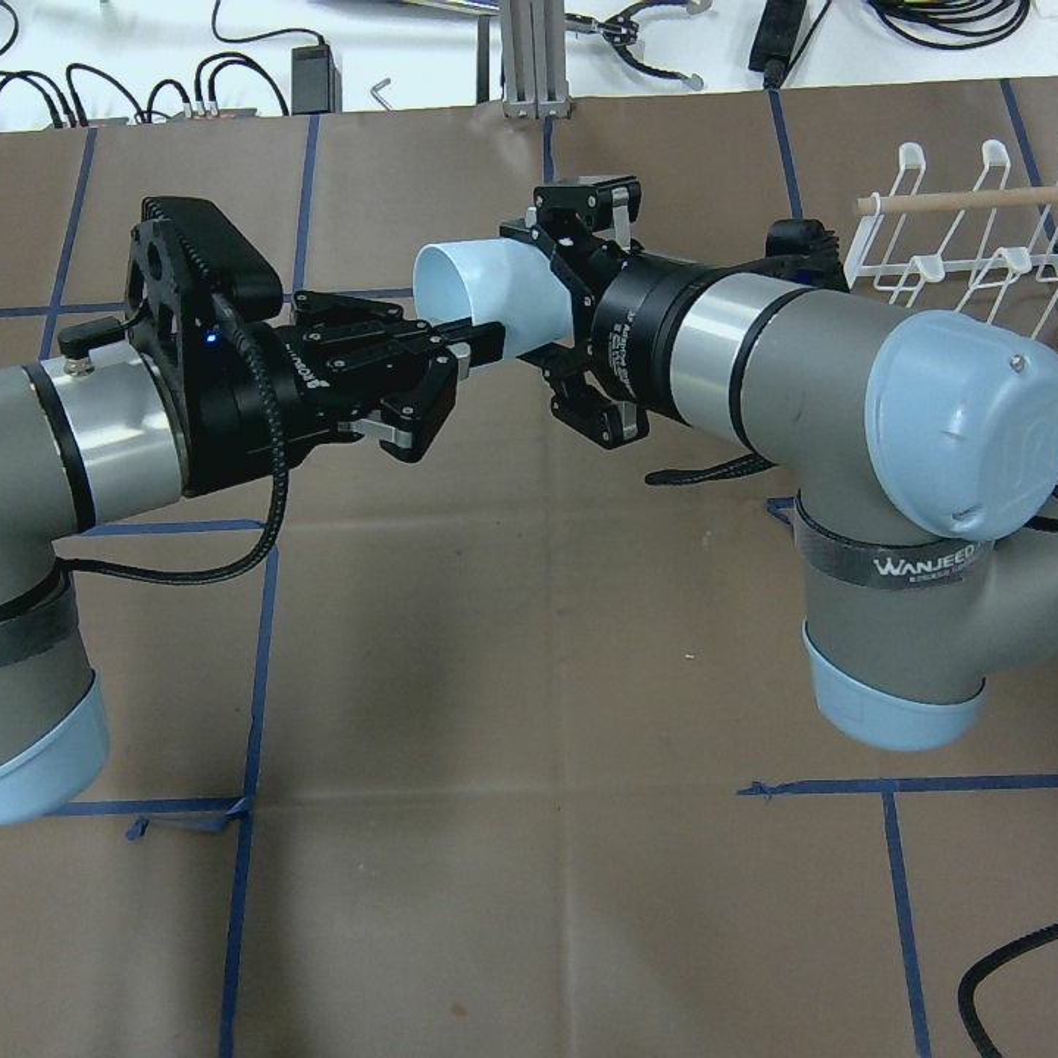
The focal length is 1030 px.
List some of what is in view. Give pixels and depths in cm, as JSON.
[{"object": "black power strip", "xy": [776, 30], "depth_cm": 120.2}, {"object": "aluminium frame post", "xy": [532, 65], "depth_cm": 100.6}, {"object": "black power adapter", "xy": [315, 81], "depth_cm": 120.5}]
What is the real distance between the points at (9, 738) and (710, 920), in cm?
50.3
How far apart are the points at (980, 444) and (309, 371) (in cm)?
30.2
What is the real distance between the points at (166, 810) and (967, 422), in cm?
67.6
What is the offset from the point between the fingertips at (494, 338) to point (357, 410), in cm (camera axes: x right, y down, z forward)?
-6.1, 4.8, -7.9
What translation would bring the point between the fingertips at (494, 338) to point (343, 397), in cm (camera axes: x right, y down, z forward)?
-6.8, 4.2, -7.7
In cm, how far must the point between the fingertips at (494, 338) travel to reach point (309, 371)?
11.2
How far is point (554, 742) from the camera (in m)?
0.801
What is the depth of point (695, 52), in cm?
121.3
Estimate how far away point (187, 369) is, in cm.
42.5
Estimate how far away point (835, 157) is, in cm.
103.0
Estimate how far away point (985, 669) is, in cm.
43.5
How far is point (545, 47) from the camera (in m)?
0.990
